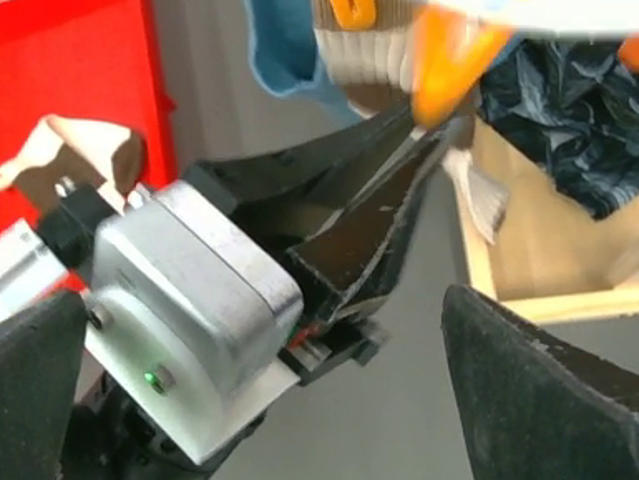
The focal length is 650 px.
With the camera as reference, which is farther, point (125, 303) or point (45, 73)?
point (45, 73)

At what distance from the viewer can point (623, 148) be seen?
1.743 ft

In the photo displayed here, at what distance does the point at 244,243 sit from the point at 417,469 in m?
0.438

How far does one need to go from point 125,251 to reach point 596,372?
87 mm

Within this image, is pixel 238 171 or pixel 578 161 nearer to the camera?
pixel 238 171

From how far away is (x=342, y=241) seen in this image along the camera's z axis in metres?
0.201

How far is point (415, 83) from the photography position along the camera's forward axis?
9.69 inches

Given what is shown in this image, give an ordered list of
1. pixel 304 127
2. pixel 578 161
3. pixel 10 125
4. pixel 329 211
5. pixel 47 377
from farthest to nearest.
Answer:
pixel 10 125 → pixel 304 127 → pixel 578 161 → pixel 329 211 → pixel 47 377

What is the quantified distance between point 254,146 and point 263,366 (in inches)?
18.85

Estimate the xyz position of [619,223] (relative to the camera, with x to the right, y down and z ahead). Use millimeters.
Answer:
(236, -14, 526)

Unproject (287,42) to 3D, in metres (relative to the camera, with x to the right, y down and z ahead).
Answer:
(-0.019, -0.118, 0.381)

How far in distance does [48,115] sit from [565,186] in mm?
503

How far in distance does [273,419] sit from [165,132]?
27.1 centimetres

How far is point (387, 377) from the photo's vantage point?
545mm

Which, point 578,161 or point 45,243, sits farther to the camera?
point 578,161

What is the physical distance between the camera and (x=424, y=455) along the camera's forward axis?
0.528m

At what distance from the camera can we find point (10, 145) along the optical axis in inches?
26.00

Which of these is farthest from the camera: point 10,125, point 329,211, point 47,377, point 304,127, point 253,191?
point 10,125

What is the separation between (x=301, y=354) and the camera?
190 millimetres

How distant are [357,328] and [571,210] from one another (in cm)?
34.8

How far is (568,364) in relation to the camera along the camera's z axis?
0.099 m

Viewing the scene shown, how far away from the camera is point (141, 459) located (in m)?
0.222

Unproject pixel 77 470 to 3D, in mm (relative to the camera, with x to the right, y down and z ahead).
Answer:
(-73, 70, 195)
